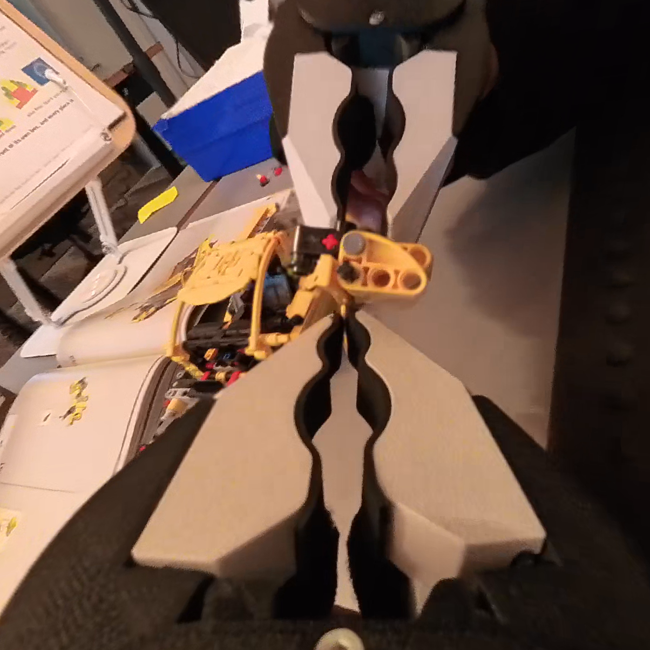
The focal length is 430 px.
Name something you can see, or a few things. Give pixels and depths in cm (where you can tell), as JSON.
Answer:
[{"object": "partly built yellow car model", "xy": [224, 313]}, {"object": "small yellow lego sub-assembly", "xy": [370, 271], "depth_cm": 11.6}, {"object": "open booklet", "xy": [101, 426], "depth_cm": 33.2}, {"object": "blue bin", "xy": [219, 123], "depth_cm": 62.0}]

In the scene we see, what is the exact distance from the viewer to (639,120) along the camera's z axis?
26.6 centimetres

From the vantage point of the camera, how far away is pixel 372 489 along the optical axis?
0.076 metres

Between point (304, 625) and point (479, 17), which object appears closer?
point (304, 625)

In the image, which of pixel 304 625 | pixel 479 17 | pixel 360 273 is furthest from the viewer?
pixel 479 17

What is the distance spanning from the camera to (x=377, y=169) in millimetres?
229

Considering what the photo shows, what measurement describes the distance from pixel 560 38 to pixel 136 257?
0.548 meters

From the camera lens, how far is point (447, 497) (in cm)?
7.0

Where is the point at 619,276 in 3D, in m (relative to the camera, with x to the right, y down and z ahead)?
(0.138, -0.022, 0.197)

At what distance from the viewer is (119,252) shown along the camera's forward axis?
0.657m

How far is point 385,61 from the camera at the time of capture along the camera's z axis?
0.651 feet

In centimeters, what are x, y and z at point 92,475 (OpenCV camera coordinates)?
(-16.5, 10.9, 31.3)

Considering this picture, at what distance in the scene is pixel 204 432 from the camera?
3.40 inches

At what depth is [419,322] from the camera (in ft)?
0.888

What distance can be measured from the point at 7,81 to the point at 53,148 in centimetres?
8.0

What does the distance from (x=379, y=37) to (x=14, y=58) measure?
515 millimetres

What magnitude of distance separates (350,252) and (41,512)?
0.333 m
